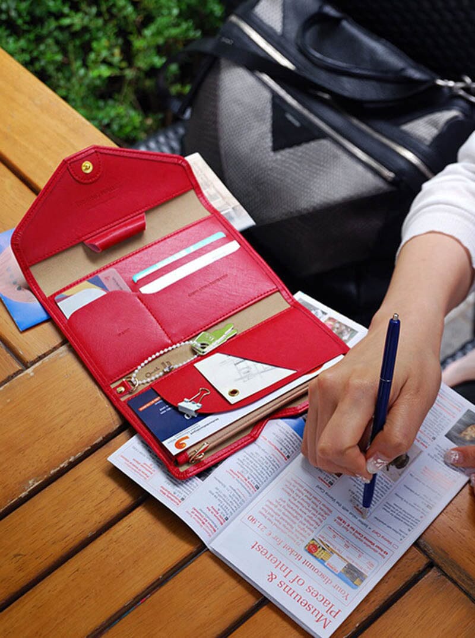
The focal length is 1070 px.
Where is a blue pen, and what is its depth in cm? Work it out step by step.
Position in the image: (382, 397)
Endpoints: (364, 517), (395, 313)
Apparent span = sqrt((395 - 364)^2 + (517 - 313)^2) = 206 px
Real span: about 12.6 cm
Distance from the camera = focal length * real span / apparent span = 1070 * 12.6 / 206 = 65.4 cm
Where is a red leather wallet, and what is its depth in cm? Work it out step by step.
Position in the image: (164, 299)
Endpoints: (55, 171), (267, 414)
Apparent span = sqrt((267 - 55)^2 + (414 - 171)^2) = 322 px
Real span: about 23.0 cm
Distance from the camera = focal length * real span / apparent span = 1070 * 23.0 / 322 = 76.4 cm
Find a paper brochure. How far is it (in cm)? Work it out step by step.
Position in the image: (311, 508)
Endpoints: (188, 523), (464, 482)
Apparent span = sqrt((464 - 188)^2 + (523 - 482)^2) = 279 px
Real span: about 17.8 cm
Distance from the camera = focal length * real span / apparent span = 1070 * 17.8 / 279 = 68.3 cm
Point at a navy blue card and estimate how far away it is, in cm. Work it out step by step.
Position in the image: (160, 415)
Endpoints: (129, 399), (186, 428)
Apparent span = sqrt((186 - 129)^2 + (428 - 399)^2) = 64 px
Real span: about 4.2 cm
Distance from the camera = focal length * real span / apparent span = 1070 * 4.2 / 64 = 70.2 cm
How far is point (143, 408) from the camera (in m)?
0.72
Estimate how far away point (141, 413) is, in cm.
71.3
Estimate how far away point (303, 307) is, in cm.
77.0
